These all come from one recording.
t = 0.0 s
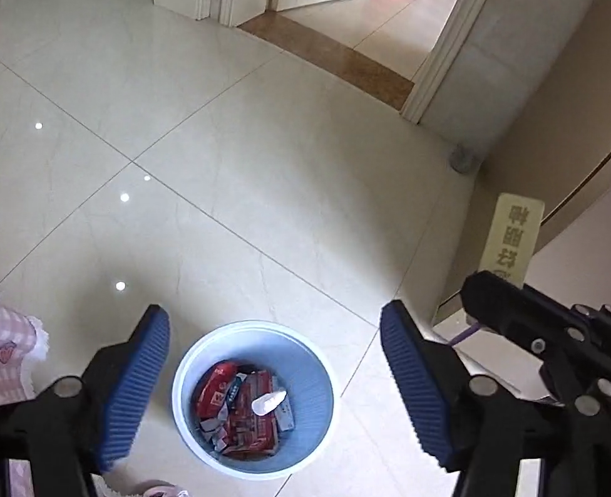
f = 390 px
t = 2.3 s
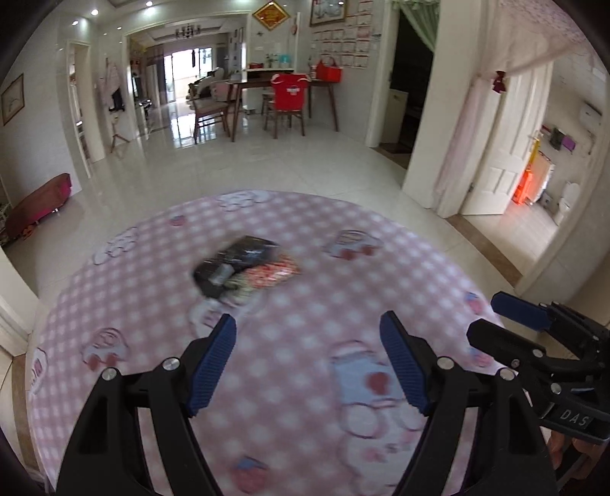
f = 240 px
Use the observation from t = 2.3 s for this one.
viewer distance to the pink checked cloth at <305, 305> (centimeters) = 21.0
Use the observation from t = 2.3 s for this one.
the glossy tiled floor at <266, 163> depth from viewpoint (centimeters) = 197.6
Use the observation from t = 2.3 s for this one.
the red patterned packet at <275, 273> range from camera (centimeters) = 22.2
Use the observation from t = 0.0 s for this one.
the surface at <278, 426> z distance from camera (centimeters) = 67.1
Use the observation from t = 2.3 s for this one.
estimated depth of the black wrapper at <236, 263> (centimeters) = 22.1
